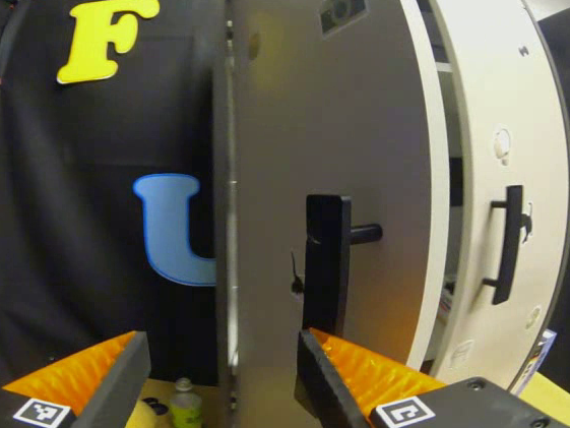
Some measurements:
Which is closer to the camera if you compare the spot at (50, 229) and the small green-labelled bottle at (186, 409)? small green-labelled bottle at (186, 409)
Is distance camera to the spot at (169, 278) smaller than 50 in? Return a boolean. True
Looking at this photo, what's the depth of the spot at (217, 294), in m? 0.387
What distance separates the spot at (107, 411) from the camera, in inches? 3.1
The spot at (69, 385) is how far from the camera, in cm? 8.1
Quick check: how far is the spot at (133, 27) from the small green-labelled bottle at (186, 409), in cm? 108.6
